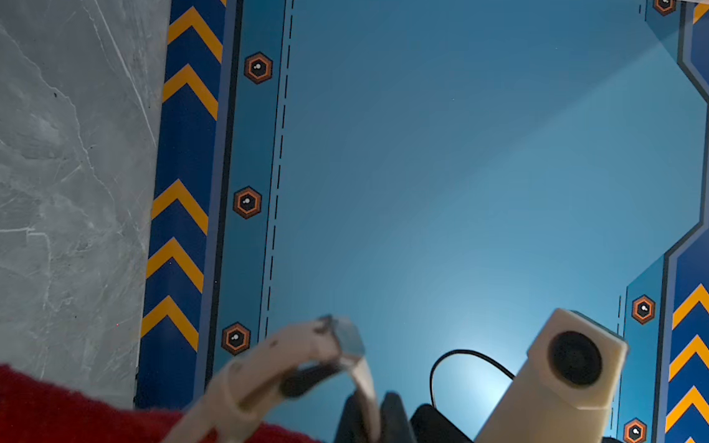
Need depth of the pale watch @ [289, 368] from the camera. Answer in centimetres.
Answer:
8.1 cm
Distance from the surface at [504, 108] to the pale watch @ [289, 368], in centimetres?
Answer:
67.3 cm
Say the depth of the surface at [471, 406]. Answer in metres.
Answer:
0.704 m
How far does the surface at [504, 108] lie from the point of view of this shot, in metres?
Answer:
0.667 m
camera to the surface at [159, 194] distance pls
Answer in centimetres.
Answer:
65.1 cm
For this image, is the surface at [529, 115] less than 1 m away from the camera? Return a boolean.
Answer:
True
